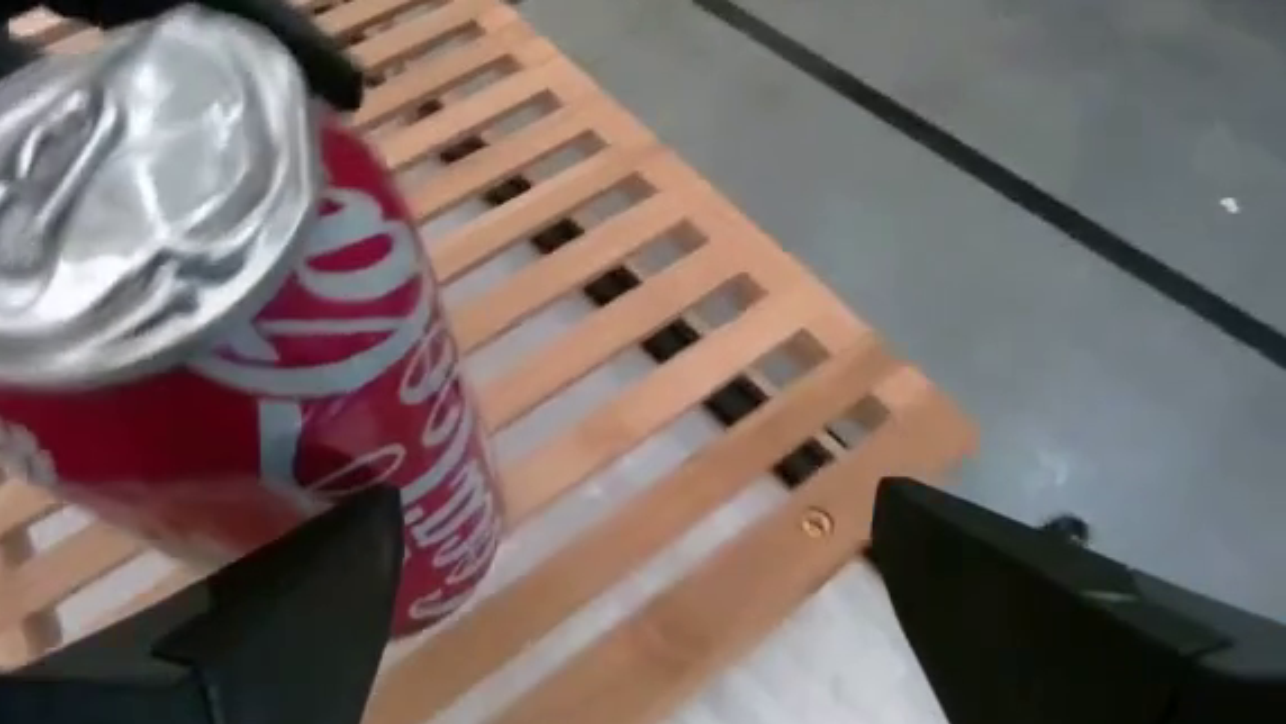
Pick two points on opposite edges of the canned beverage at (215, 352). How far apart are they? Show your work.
Actual size ≈ 5.6 cm
Endpoints: (11, 471), (418, 235)
Apparent size = sqrt((418 - 11)^2 + (471 - 235)^2) = 470 px
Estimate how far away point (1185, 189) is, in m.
1.529
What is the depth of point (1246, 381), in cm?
130.7
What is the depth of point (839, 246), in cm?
149.8
